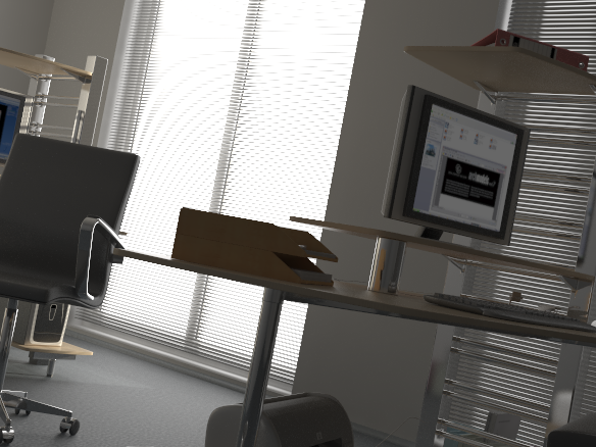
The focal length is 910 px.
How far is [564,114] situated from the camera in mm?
3898

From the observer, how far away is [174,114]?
563 cm

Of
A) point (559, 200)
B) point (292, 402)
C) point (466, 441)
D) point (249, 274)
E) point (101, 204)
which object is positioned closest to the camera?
point (249, 274)

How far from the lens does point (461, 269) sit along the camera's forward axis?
3058 millimetres

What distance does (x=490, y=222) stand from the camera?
8.90 feet

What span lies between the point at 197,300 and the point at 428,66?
1.93 meters

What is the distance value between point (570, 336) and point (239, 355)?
3.22m

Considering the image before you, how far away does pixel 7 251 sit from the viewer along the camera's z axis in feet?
11.4

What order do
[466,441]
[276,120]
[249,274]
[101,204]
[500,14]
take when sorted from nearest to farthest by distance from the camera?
[249,274] → [466,441] → [101,204] → [500,14] → [276,120]

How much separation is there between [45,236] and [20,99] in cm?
141

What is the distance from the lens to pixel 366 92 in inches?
180

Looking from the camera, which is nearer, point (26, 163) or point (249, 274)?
point (249, 274)

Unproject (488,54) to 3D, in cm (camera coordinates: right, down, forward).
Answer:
(55, -49, 260)

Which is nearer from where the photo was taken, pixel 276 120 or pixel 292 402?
pixel 292 402

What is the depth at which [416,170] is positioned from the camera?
2.51 metres

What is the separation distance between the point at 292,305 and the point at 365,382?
2.18 feet

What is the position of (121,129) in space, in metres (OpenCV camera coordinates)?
(-1.14, -0.62, 6.07)

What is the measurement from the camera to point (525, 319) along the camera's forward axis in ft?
6.58

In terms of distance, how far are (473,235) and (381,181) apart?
176 centimetres

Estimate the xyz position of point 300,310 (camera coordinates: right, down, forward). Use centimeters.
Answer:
(2, 46, 474)

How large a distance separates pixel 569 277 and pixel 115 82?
401 centimetres

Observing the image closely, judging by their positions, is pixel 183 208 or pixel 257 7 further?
pixel 257 7

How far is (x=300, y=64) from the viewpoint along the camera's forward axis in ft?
16.9
